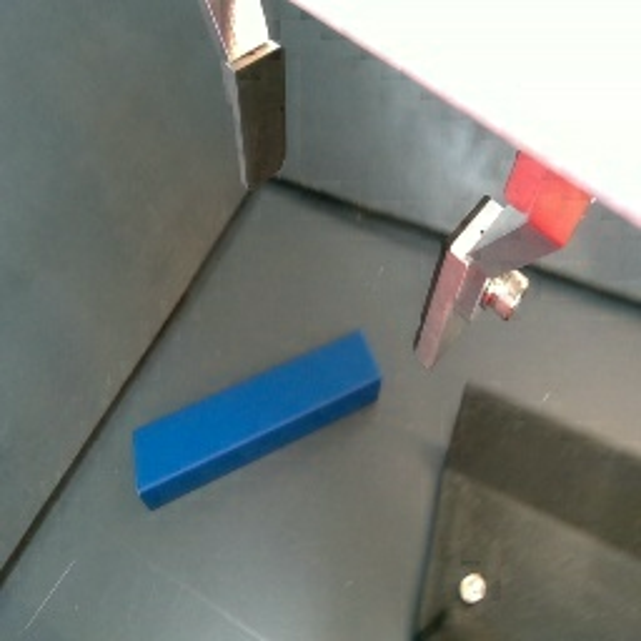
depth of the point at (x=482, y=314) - 11.5 inches
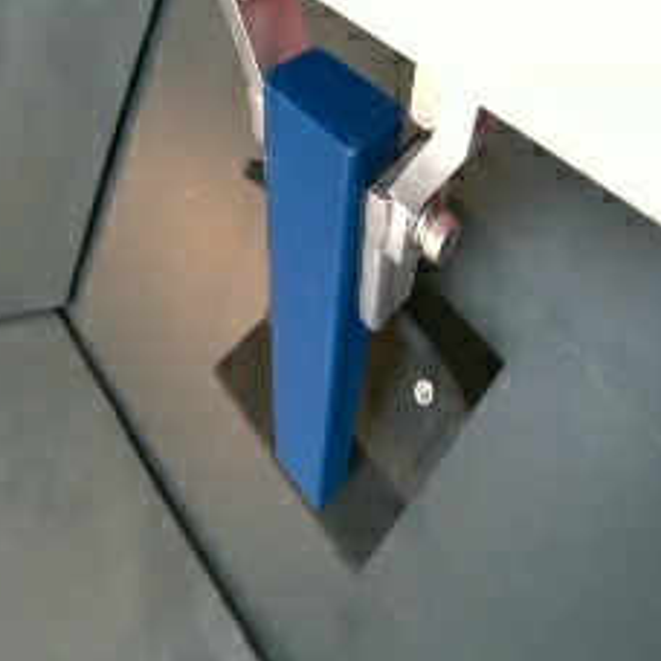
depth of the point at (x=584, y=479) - 8.3 inches
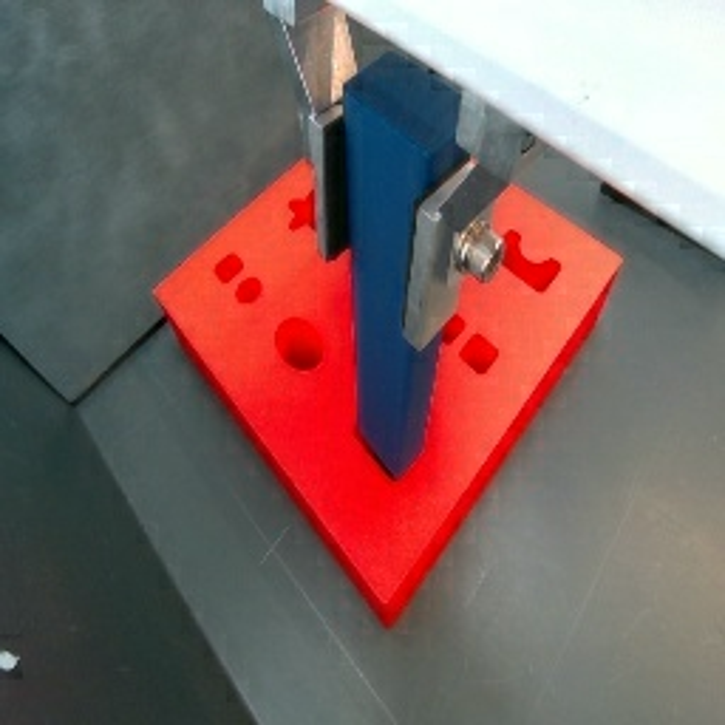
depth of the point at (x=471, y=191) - 4.6 inches
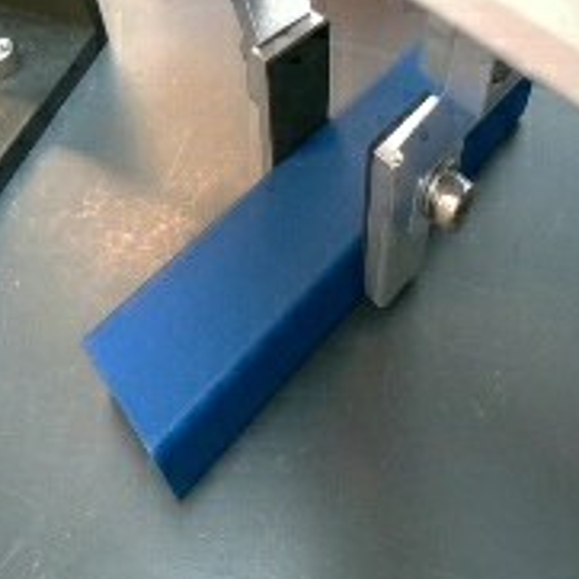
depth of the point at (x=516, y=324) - 5.4 inches
